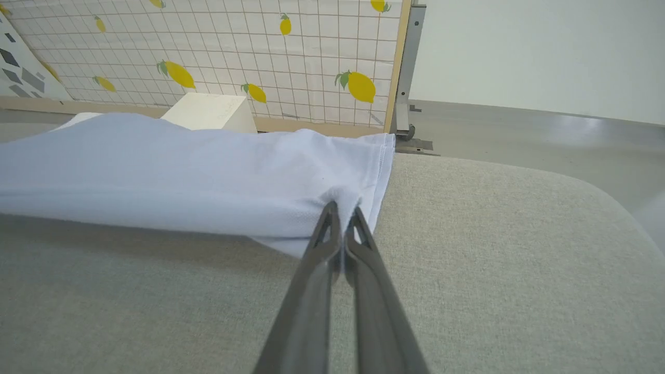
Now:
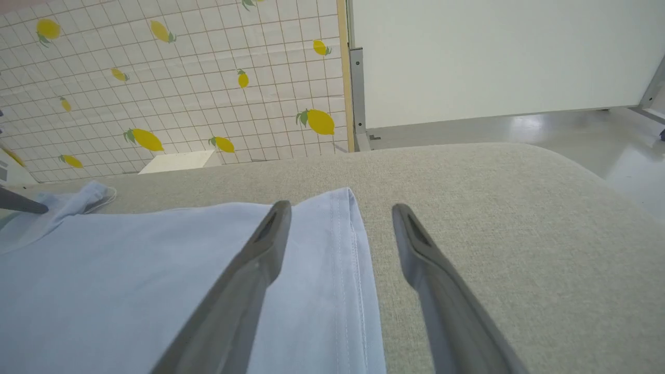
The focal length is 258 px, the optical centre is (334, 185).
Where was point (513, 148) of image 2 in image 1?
[574, 192]
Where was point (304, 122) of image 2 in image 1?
[343, 85]
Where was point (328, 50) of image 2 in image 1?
[387, 6]
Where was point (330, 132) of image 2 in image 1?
[369, 100]
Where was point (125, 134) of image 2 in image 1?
[159, 65]
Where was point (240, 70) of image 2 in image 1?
[284, 15]
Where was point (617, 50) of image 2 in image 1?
out of view
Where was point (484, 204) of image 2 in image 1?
[526, 268]
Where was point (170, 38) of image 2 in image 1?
out of view
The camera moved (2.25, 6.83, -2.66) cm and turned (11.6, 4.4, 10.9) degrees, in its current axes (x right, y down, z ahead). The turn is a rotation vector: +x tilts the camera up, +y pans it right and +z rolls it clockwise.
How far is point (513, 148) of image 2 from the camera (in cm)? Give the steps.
Match in image 1: (574, 192)
Lens distortion: small
With the camera's turn undone = (574, 192) rotated by (-11.6, -4.4, -10.9) degrees = (543, 201)
Disparity in y = 201 - 148 = 53 px
Pixels from centre = 201 - 185 = 16 px
Depth = (focal length × move down - pixels from centre × move ahead) / disparity = (258 × 6.83 - 16 × (-2.66)) / 53 = (1762.14 - (-42.56)) / 53 = 1804.7 / 53 = 34.1 cm
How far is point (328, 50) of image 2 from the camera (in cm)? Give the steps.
Match in image 1: (387, 6)
Lens distortion: small
With the camera's turn undone = (387, 6) rotated by (-11.6, -4.4, -10.9) degrees = (336, 71)
Disparity in y = 71 - 50 = 21 px
Pixels from centre = 71 - 185 = -114 px
Depth = (focal length × move down - pixels from centre × move ahead) / disparity = (258 × 6.83 - (-114) × (-2.66)) / 21 = (1762.14 - 303.24) / 21 = 1458.9 / 21 = 69.5 cm
